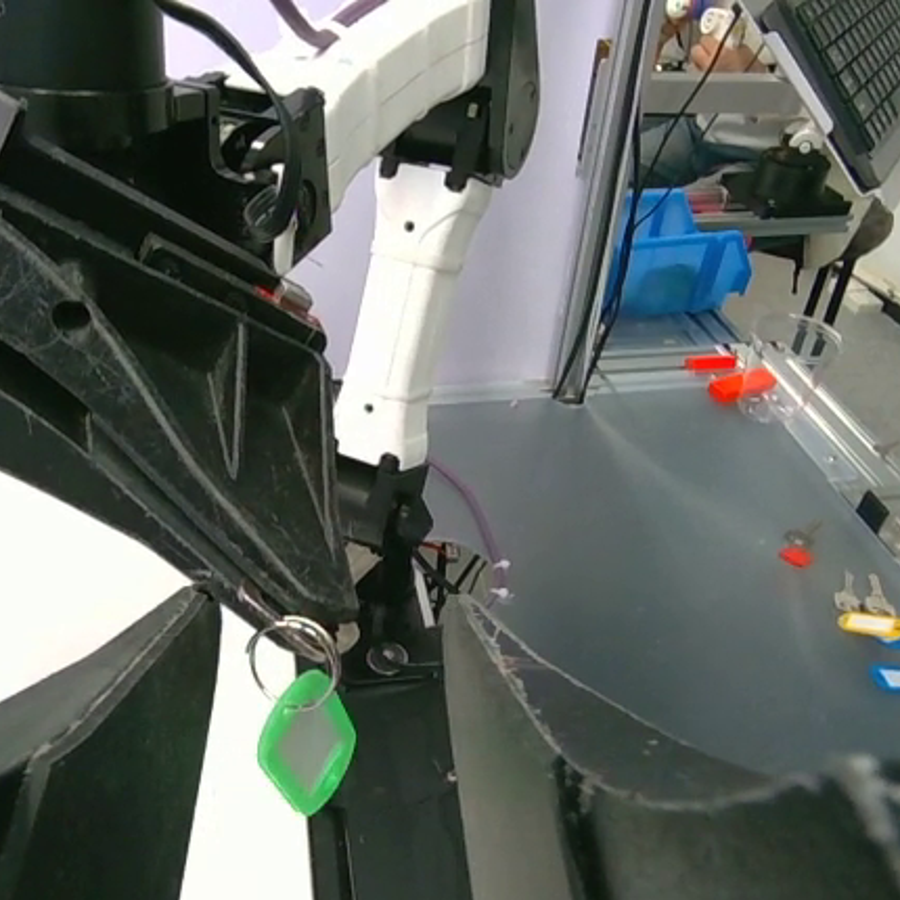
In a left-right flipped copy of this picture, which side would the green plastic tag @ (x=304, y=752) be on relative to the bare silver key @ (x=875, y=601), left or right?
A. left
B. right

B

In a left-right flipped copy of this picture, which side would the bare silver key @ (x=875, y=601) be on relative to the green plastic tag @ (x=304, y=752), right or left?
A. left
B. right

A

First claim: the green plastic tag @ (x=304, y=752) is nearer the camera than the bare silver key @ (x=875, y=601). Second claim: the bare silver key @ (x=875, y=601) is nearer the camera than the green plastic tag @ (x=304, y=752). Which is false, the first claim or the second claim?
A. the first claim
B. the second claim

B

